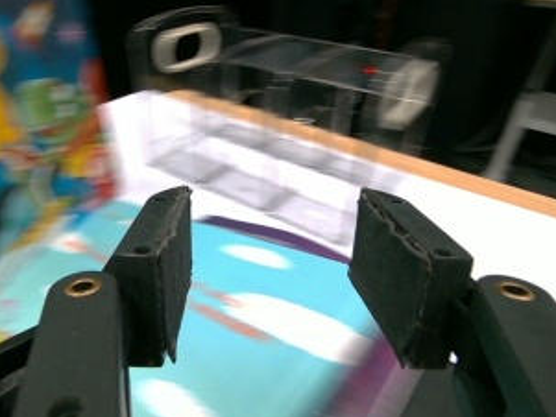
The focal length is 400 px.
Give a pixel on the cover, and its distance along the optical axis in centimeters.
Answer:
(248,353), 17.6 centimeters

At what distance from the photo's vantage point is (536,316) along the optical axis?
6.5 centimetres

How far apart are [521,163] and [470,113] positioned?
20.41 inches

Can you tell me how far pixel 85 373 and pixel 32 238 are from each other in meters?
0.28

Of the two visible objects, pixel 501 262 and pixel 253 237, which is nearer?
pixel 253 237

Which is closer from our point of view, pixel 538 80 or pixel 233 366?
pixel 233 366

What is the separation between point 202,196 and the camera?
38.8 centimetres

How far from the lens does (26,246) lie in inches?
10.78

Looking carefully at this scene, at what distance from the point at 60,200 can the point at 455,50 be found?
159.1 centimetres

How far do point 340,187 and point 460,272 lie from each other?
0.34 metres

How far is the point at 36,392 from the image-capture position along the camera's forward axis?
0.05 metres

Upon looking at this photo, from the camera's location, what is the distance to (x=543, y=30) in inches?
60.79

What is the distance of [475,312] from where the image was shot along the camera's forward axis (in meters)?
0.07

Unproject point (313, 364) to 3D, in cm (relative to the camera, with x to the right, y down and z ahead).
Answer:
(1.4, 6.4, 16.7)

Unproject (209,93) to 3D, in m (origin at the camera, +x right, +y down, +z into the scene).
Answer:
(-0.079, -0.132, 0.454)

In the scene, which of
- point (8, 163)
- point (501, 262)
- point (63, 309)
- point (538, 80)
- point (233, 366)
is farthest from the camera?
point (538, 80)

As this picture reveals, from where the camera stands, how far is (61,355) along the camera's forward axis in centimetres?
5.2

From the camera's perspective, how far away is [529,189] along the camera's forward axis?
1732 mm
